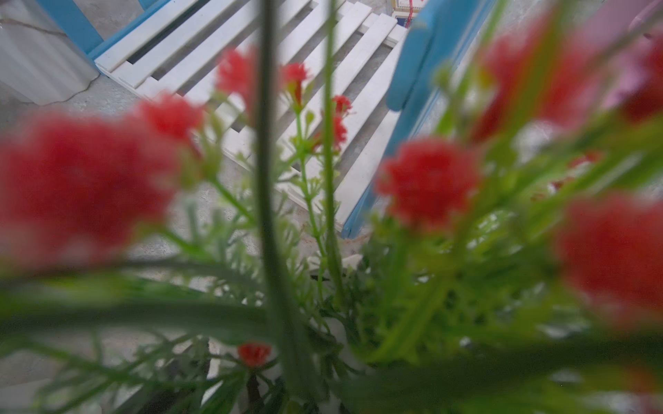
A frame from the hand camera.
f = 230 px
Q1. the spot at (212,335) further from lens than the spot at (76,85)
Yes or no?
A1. no

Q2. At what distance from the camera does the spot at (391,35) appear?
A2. ~0.247 metres

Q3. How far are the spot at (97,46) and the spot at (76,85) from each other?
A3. ~0.042 metres

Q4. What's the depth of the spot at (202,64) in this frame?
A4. ~0.225 metres

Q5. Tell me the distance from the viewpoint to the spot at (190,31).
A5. ~0.240 metres

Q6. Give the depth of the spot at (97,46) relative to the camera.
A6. ~0.229 metres

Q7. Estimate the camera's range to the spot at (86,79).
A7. ~0.228 metres

